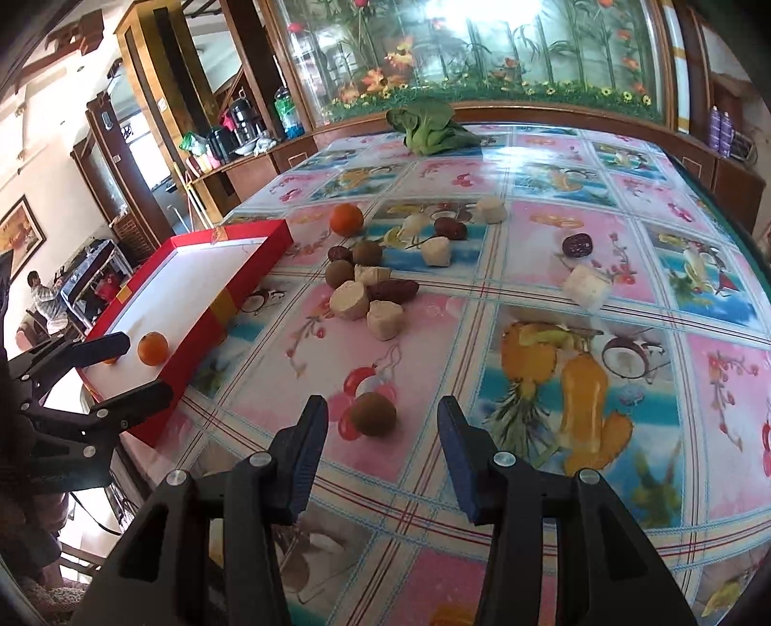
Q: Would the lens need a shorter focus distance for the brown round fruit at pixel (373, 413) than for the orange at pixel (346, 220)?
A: yes
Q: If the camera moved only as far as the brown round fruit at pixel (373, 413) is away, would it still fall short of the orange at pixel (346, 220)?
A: yes
